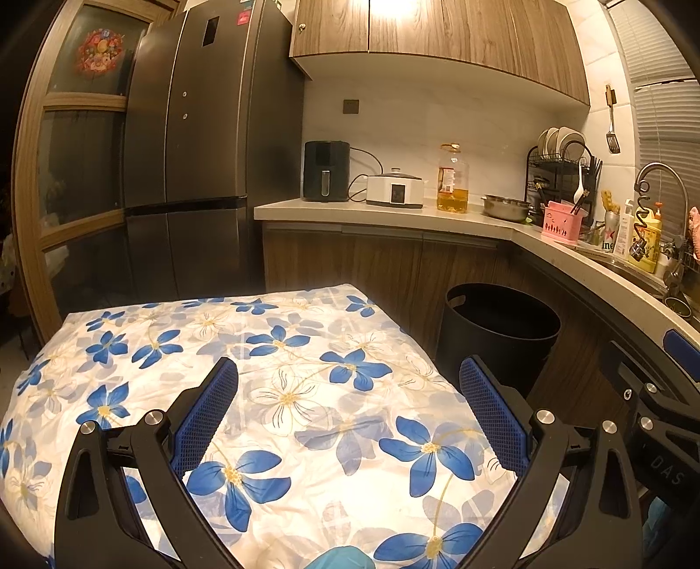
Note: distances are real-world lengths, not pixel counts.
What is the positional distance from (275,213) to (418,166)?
0.844 metres

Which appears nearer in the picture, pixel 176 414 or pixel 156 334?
pixel 176 414

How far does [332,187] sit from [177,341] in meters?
1.012

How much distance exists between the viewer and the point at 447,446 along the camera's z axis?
0.811ft

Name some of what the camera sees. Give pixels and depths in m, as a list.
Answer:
- flowered cloth (263, 350): 0.387 m

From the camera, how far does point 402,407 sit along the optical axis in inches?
11.91

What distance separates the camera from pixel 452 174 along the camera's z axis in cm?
112.6

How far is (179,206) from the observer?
0.886m

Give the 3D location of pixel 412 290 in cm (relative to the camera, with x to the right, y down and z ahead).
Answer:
(24.6, 1.7, 101.6)

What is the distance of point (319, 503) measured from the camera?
188mm

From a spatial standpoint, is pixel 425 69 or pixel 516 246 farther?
pixel 425 69

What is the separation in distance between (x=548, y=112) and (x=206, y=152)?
72.77 inches

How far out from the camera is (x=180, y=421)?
0.216 feet

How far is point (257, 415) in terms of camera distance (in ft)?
0.898

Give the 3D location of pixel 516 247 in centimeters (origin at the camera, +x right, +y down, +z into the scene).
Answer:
(62.2, -14.2, 85.5)

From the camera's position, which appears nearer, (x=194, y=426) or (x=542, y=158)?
(x=194, y=426)

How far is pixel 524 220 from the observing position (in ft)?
3.861

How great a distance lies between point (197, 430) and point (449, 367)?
422 millimetres
